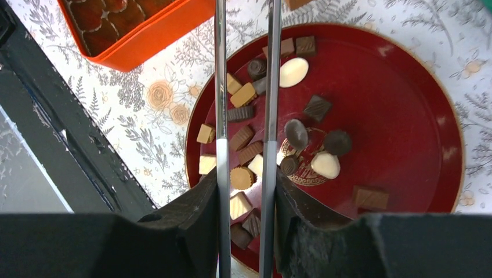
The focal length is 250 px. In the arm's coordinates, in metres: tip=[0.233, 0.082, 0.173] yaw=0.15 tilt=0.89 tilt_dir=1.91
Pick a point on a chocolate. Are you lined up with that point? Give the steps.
Chocolate: pixel (293, 72)
Where the gripper would land if lowered straight down: (279, 156)
Offset right in the image ≈ 0.019 m
Offset up in the image ≈ 0.098 m
Image right, in the arm's axes = (cos(yaw), sin(yaw)) = (cos(0.15), sin(0.15)) = (0.989, 0.149)
Image up, in the arm's axes = (-sin(yaw), cos(yaw)) = (-0.149, 0.989)
Move = offset right * image right + offset up * image up = 0.019 * (0.989, 0.149) + 0.098 * (-0.149, 0.989) = (0.004, 0.100) m
Goal = tip + move = (0.233, 0.082) + (0.004, 0.100) = (0.237, 0.182) m
Distance to move = sqrt(0.004^2 + 0.100^2) = 0.100 m
Lined up (within 0.02 m)? 0.100 >= 0.02, so no
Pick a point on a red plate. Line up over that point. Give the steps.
Red plate: pixel (406, 116)
Where the gripper would land if lowered straight down: (279, 156)
Offset right in the image ≈ 0.143 m
Offset up in the image ≈ 0.046 m
Image right, in the arm's axes = (cos(yaw), sin(yaw)) = (cos(0.15), sin(0.15)) = (0.989, 0.149)
Image up, in the arm's axes = (-sin(yaw), cos(yaw)) = (-0.149, 0.989)
Move = offset right * image right + offset up * image up = 0.143 * (0.989, 0.149) + 0.046 * (-0.149, 0.989) = (0.135, 0.067) m
Goal = tip + move = (0.233, 0.082) + (0.135, 0.067) = (0.368, 0.149) m
Distance to move = sqrt(0.135^2 + 0.067^2) = 0.151 m
Already lined up (within 0.02 m)? 0.151 >= 0.02, so no
